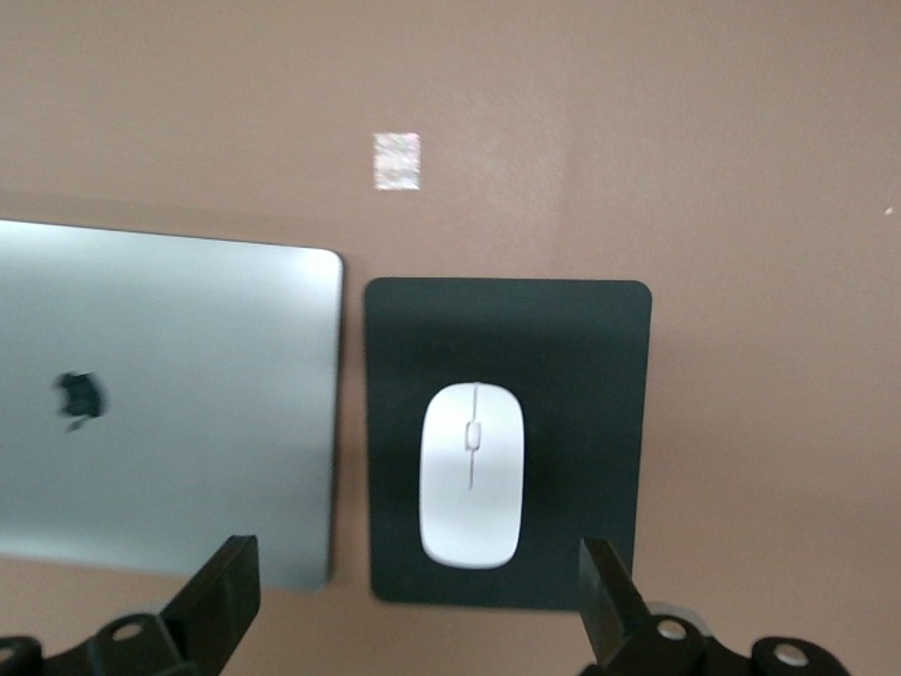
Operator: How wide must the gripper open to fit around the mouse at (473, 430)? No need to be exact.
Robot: About 6 cm.
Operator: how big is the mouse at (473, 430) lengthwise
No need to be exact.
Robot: I'd guess 12 cm.
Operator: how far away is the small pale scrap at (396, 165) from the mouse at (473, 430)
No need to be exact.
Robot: Roughly 15 cm.
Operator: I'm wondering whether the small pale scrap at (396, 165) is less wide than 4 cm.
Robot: yes
